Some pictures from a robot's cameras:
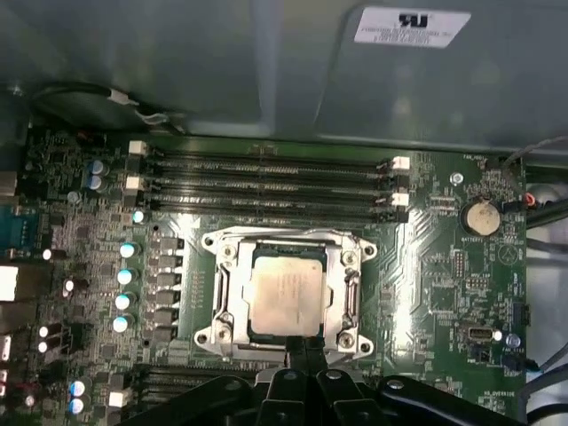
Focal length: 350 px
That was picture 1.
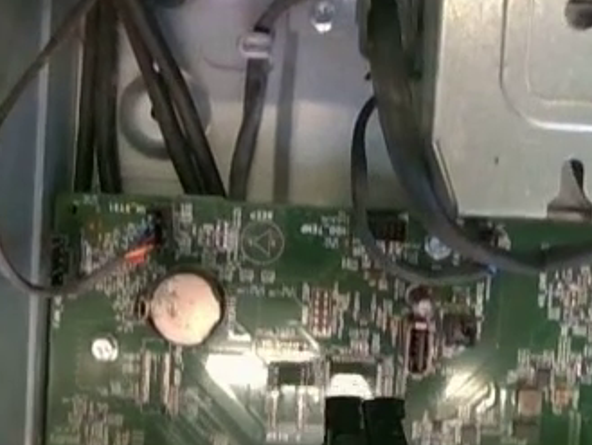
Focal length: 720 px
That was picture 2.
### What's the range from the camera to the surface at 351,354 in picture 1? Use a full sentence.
The surface at 351,354 in picture 1 is at a depth of 19.9 cm.

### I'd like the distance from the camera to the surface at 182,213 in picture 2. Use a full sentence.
Measured from the camera, the surface at 182,213 in picture 2 is 20.7 cm away.

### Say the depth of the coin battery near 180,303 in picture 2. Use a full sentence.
The estimated depth of the coin battery near 180,303 in picture 2 from the camera is 20.4 cm.

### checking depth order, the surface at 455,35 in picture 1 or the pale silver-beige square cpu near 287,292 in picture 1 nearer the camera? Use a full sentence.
Between the surface at 455,35 in picture 1 and the pale silver-beige square cpu near 287,292 in picture 1, the one that comes first in depth is the surface at 455,35 in picture 1.

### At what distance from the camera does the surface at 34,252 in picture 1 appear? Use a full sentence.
The range from the camera to the surface at 34,252 in picture 1 is 20.2 cm.

